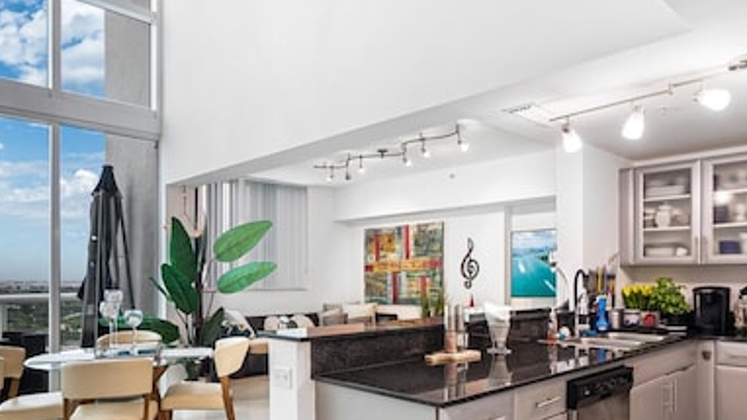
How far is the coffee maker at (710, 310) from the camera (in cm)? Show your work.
Edge pixels: (712, 285), (712, 336)
Real size ≈ 36.8 cm
Apparent size = 336 - 285 = 51 px
Focal length ≈ 540 px
Distance = focal length · real size / apparent size = 540 · 36.8 / 51 = 389.6 cm
